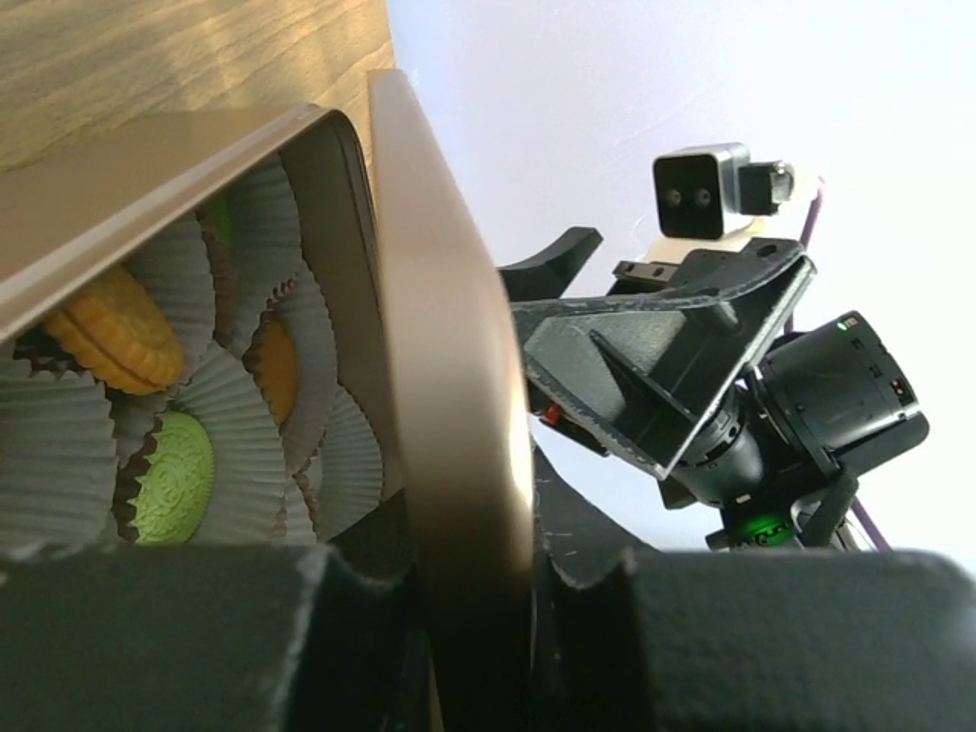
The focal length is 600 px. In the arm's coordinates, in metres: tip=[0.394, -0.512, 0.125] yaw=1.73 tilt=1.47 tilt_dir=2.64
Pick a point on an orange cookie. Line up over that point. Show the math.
Orange cookie: at (110, 324)
Spot straight below the gripper: (151, 438)
Offset right in the image ≈ -0.038 m
Offset up in the image ≈ 0.027 m
Image right, in the arm's axes = (cos(yaw), sin(yaw)) = (cos(1.73), sin(1.73)) = (-0.159, 0.987)
Image up, in the arm's axes = (-sin(yaw), cos(yaw)) = (-0.987, -0.159)
Move = offset right · image right + offset up · image up = -0.038 · (-0.159, 0.987) + 0.027 · (-0.987, -0.159) = (-0.021, -0.042) m
New position = tip + move = (0.394, -0.512) + (-0.021, -0.042) = (0.373, -0.554) m
Length of the move = √((-0.021)² + (-0.042)²) = 0.047 m
Already lined up (within 0.02 m)? 0.047 ≥ 0.02, so no
